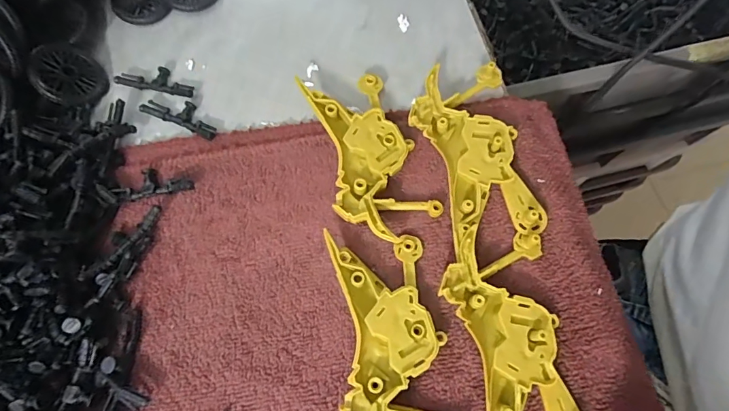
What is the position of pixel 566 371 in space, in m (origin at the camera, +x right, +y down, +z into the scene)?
(0.093, 0.076, 0.197)

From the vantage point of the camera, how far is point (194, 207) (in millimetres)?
233

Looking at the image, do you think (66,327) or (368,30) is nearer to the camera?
(66,327)

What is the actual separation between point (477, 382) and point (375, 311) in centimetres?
5.7

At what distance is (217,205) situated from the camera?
232mm

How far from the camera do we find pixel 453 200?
0.216m

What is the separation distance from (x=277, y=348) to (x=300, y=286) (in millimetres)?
31

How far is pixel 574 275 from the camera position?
209 millimetres

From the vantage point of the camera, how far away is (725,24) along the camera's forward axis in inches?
16.18

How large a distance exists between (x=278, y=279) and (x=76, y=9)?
0.215 metres

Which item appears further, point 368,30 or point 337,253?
point 368,30

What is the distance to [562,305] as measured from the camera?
0.205 m

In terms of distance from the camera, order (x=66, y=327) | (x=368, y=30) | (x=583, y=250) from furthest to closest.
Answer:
(x=368, y=30)
(x=583, y=250)
(x=66, y=327)

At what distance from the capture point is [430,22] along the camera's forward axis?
272 mm

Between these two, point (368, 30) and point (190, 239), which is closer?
point (190, 239)

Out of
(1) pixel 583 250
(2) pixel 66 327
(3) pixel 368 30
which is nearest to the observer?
(2) pixel 66 327

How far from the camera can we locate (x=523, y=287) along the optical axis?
8.30 inches

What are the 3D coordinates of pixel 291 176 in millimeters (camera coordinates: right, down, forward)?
(-40, -16, 236)

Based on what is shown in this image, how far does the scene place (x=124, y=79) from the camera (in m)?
0.260

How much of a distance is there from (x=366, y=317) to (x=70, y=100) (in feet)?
0.694

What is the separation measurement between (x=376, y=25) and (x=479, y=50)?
2.61 inches

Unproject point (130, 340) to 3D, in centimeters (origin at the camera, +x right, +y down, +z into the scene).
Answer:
(-11.2, 6.5, 20.6)

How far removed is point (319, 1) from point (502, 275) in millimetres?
207
